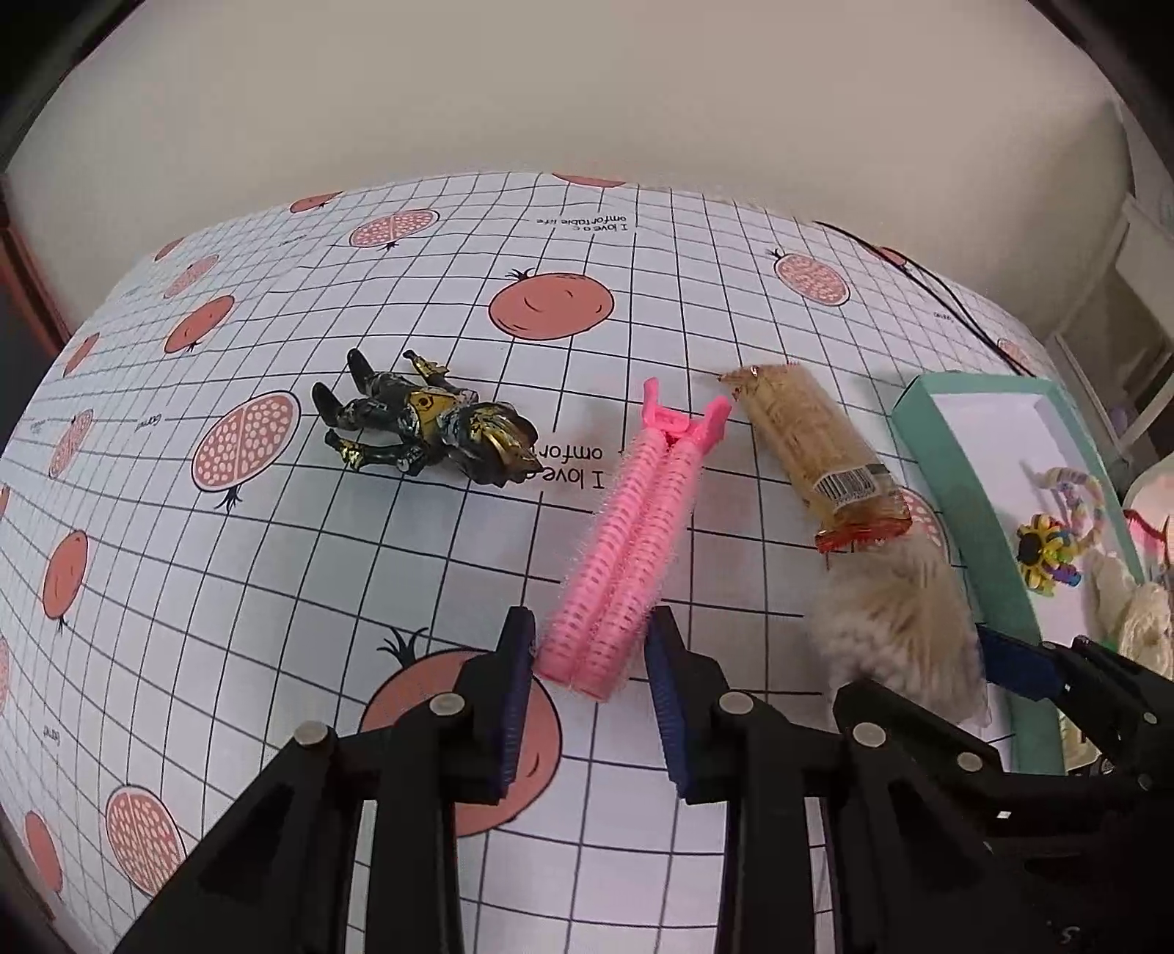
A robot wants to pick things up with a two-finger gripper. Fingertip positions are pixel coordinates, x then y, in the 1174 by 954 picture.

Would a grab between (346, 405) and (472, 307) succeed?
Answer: No

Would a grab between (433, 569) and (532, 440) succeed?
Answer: No

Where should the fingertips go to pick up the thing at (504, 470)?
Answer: [[321, 500], [489, 392]]

